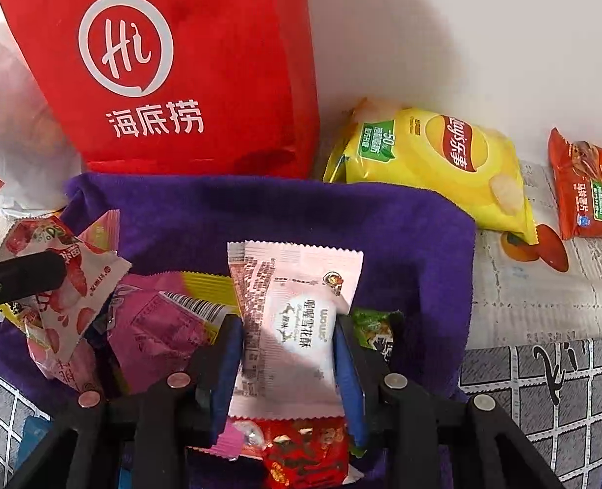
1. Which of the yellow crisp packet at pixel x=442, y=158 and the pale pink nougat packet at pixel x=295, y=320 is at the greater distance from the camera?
yellow crisp packet
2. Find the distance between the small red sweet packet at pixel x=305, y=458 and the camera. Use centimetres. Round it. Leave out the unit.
10
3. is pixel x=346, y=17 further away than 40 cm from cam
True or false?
false
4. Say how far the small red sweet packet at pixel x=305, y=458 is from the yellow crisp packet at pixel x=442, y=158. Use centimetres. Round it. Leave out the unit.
22
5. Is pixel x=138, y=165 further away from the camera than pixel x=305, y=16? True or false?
true
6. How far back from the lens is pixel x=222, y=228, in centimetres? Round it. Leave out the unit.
23
